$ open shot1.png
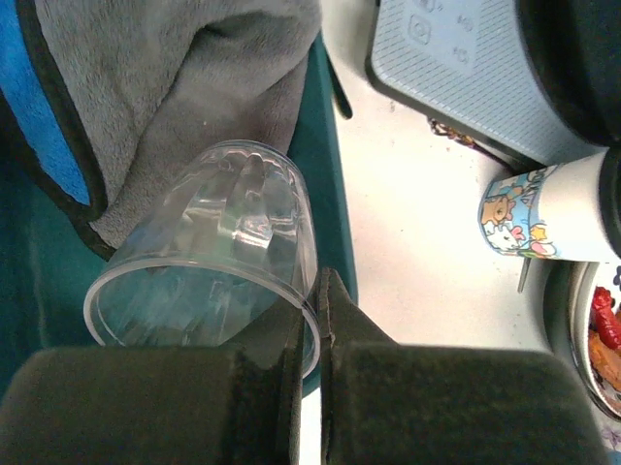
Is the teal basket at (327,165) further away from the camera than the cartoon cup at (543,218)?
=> No.
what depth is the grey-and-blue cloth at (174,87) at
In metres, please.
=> 0.192 m.
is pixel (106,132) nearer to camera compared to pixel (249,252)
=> No.
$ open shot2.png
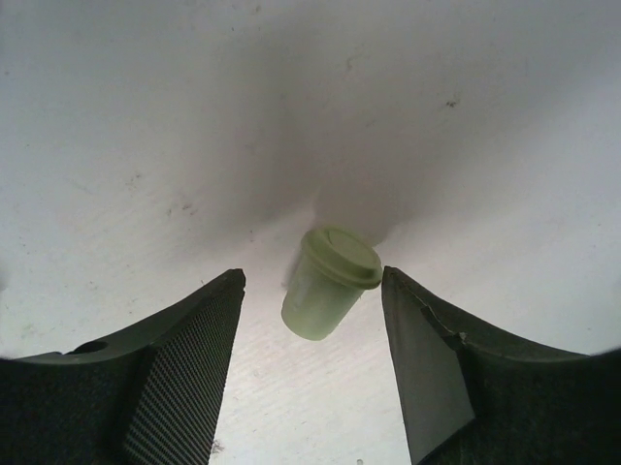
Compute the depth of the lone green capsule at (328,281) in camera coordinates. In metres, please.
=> 0.149 m.
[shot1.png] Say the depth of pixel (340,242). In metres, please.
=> 0.199 m.
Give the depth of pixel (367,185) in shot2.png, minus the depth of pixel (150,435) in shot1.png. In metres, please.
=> 0.136 m.
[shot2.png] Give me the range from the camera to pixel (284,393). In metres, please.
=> 0.191 m.
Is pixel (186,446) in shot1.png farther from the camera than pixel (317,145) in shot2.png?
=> No.
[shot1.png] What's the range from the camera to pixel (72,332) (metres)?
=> 0.195 m.
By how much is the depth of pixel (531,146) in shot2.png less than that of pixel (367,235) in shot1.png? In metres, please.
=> 0.123 m.
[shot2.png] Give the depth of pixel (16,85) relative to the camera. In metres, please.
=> 0.159 m.
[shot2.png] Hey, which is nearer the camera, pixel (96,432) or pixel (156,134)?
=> Pixel (96,432).
